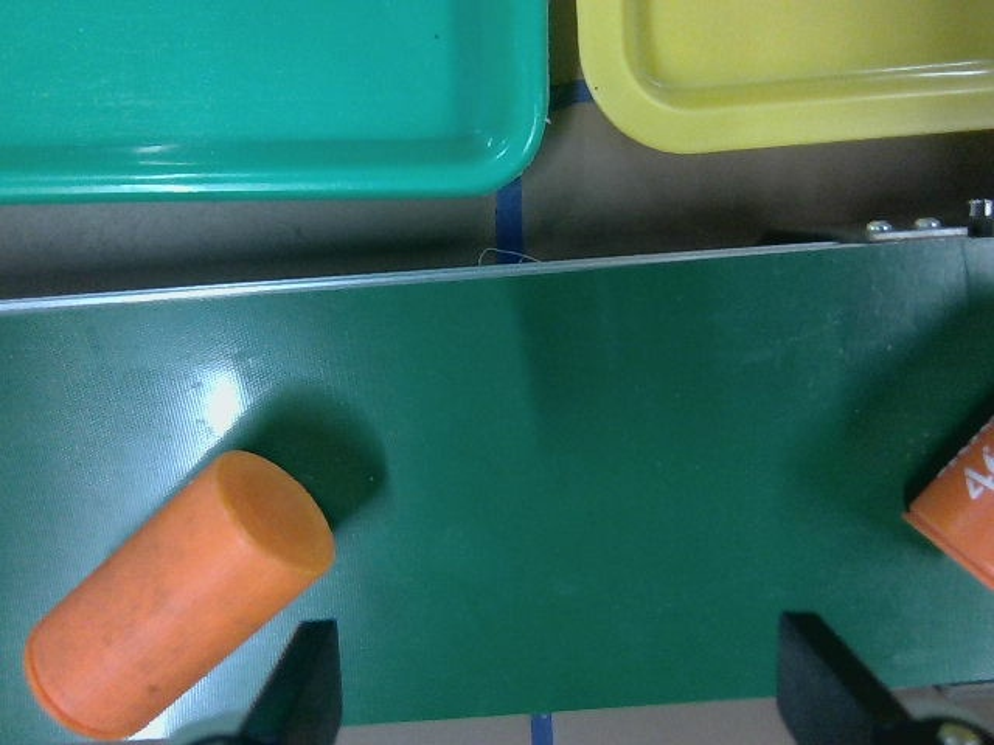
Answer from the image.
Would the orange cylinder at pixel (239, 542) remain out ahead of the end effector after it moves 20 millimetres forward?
Yes

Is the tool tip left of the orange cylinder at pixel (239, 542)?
No

